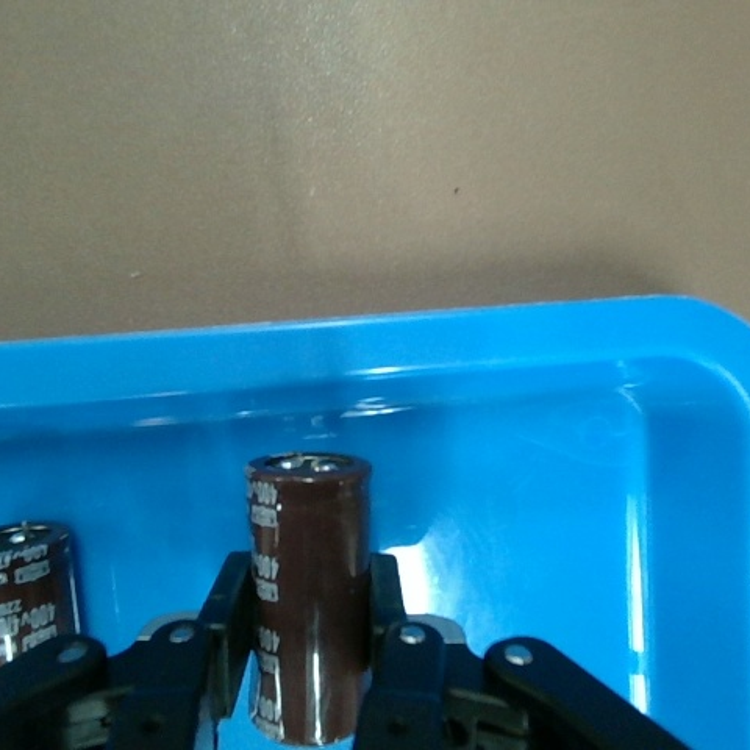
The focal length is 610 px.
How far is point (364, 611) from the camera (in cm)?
13.7
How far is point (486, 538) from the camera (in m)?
0.17
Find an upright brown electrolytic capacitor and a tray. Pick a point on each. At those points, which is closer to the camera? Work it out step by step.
Upright brown electrolytic capacitor: pixel (307, 522), depth: about 12.9 cm
Tray: pixel (717, 516), depth: about 15.8 cm
Comparison: 12.9 < 15.8
Closer: upright brown electrolytic capacitor
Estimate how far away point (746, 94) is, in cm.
17.1
